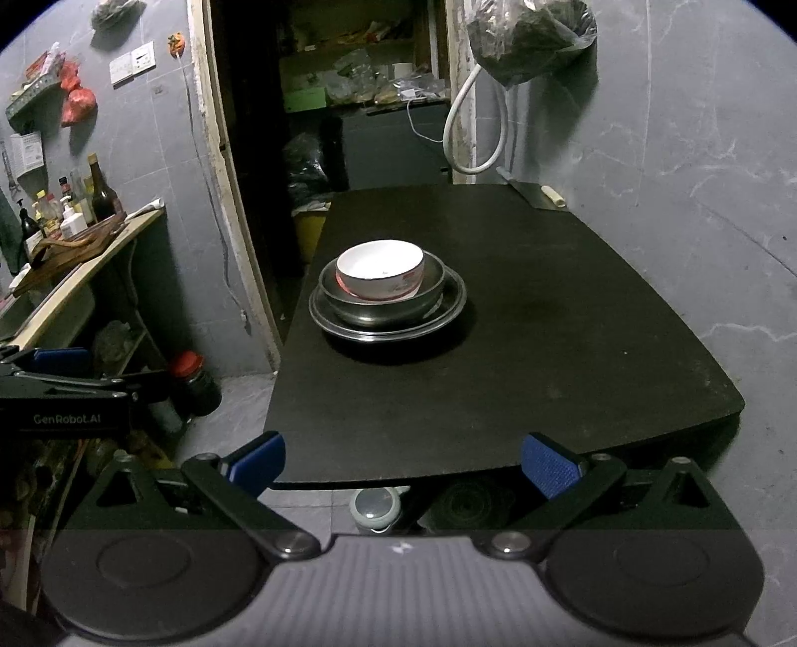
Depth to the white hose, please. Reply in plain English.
Close to 28.9 inches.
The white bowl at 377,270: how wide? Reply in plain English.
3.2 inches
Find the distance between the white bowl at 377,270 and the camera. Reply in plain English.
13.3 inches from the camera.
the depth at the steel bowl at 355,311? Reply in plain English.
It's 13.3 inches away.
